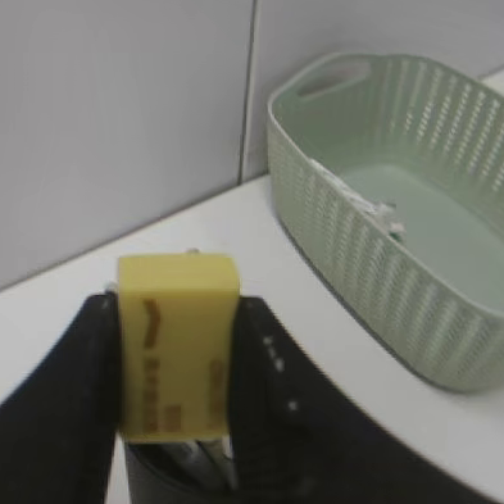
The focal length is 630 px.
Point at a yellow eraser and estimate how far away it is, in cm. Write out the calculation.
Location: (178, 299)
Edges: (178, 254), (178, 440)
Apparent size = 440 - 254 = 186 px
Actual size: about 3.4 cm
Distance = focal length * actual size / apparent size = 630 * 3.4 / 186 = 11.5 cm
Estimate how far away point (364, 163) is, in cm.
49.4
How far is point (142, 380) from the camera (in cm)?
11.1
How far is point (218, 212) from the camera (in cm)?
46.6
